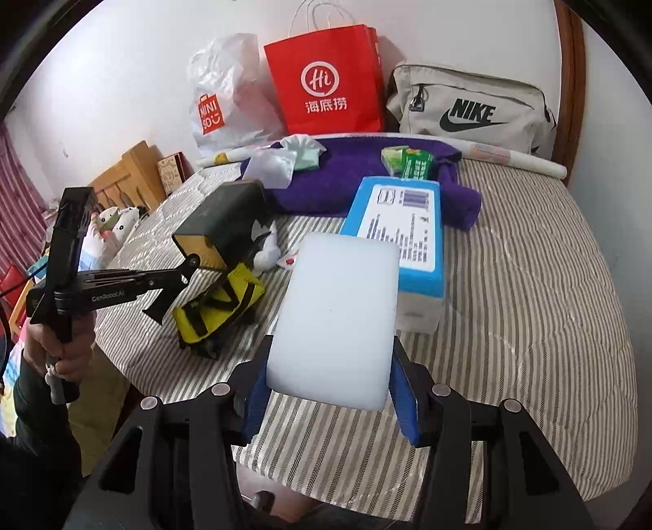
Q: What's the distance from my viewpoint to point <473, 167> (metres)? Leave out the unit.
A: 0.373
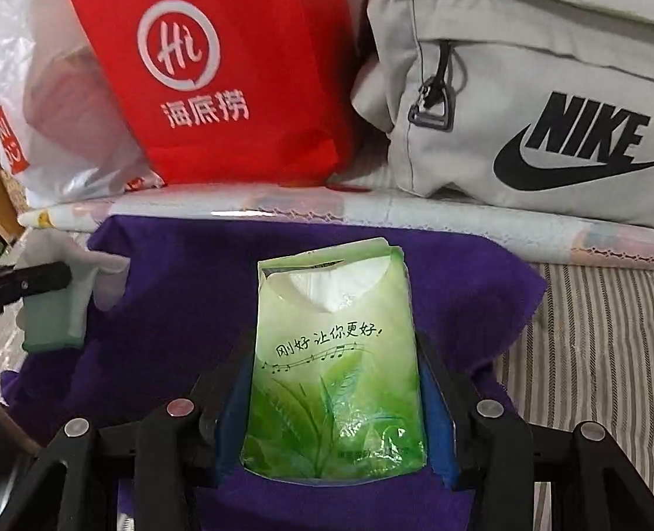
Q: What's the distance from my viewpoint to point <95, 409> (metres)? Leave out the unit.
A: 0.217
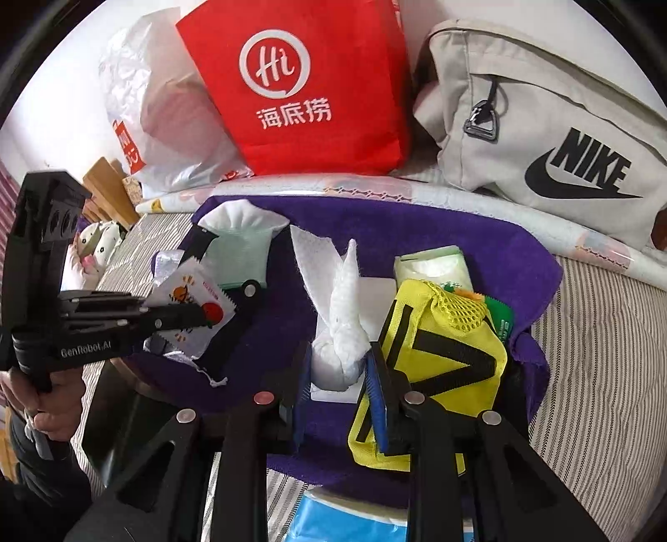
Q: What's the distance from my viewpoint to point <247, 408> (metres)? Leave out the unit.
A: 0.071
